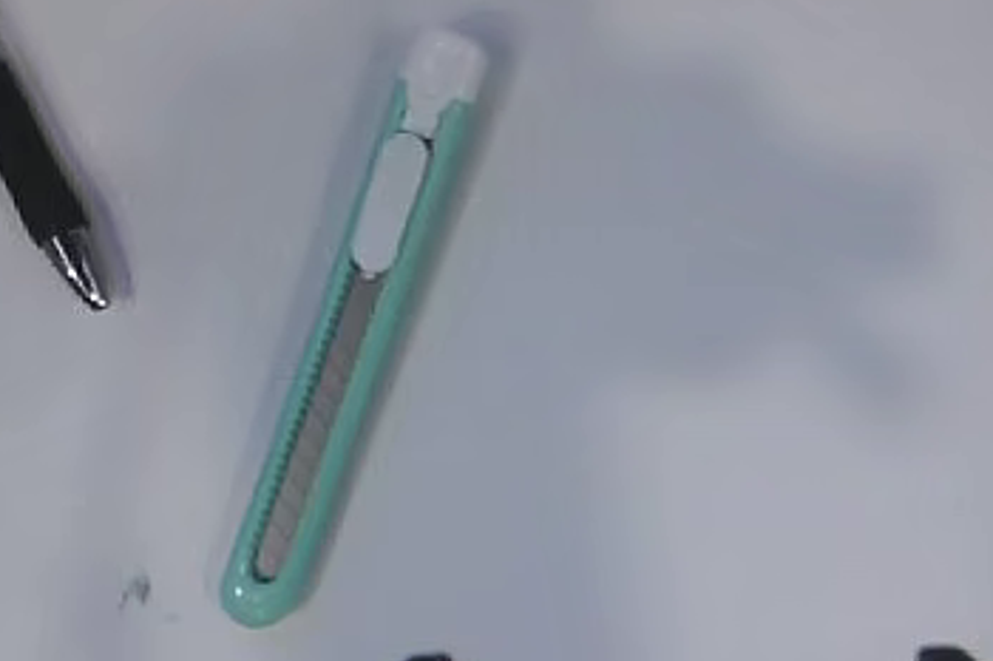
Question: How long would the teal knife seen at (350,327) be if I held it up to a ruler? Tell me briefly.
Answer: 0.13 m, roughly.

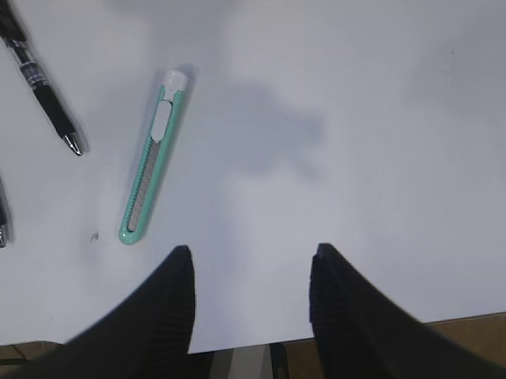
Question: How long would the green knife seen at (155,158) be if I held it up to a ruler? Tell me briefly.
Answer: 0.13 m, roughly.

